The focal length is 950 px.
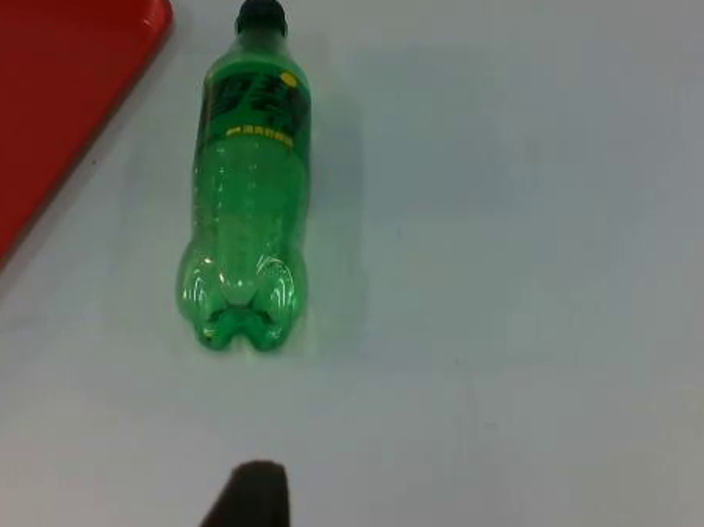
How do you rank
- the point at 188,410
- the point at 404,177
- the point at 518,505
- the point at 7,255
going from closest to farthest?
1. the point at 518,505
2. the point at 188,410
3. the point at 7,255
4. the point at 404,177

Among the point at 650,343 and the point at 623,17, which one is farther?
the point at 623,17

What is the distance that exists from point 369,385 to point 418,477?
52 millimetres

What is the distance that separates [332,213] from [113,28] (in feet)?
0.721

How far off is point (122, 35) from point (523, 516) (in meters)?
0.403

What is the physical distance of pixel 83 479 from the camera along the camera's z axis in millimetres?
425

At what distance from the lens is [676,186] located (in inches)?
21.10

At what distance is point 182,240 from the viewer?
514mm

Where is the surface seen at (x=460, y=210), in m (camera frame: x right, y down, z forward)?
(0.060, -0.029, 0.527)

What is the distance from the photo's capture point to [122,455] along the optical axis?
1.417 feet

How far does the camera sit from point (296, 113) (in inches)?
20.03

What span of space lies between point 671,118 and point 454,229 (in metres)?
0.159

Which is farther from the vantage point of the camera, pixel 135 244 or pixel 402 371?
pixel 135 244

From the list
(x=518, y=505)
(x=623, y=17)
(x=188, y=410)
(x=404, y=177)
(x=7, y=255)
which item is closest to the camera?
(x=518, y=505)

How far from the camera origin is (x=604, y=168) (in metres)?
0.546

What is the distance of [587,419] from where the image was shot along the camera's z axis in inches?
17.40

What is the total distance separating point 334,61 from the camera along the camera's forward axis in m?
0.610

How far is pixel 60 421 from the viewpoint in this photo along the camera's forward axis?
443mm

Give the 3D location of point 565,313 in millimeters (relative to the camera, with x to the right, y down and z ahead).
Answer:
(107, 25, 481)

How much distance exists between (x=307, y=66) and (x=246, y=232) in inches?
7.59

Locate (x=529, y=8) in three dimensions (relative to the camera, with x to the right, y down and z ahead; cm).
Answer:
(11.8, -17.1, 64.4)

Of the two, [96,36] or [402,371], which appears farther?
[96,36]

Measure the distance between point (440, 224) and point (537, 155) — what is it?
79 millimetres
